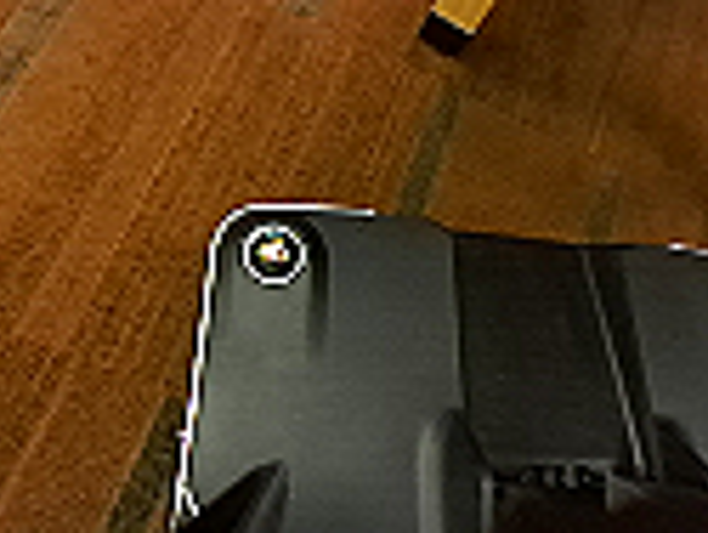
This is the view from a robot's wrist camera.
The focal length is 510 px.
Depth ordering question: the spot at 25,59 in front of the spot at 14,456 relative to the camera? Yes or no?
No.

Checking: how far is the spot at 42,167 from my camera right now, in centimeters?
That's 71.5 cm.

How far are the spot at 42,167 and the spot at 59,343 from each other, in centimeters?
That's roughly 24.6 cm.

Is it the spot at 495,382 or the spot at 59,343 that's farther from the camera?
The spot at 59,343 lies farther out.

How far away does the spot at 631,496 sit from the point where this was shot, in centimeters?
About 23.3 cm from the camera.

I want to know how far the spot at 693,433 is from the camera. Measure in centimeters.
I'd estimate 47.3 cm.

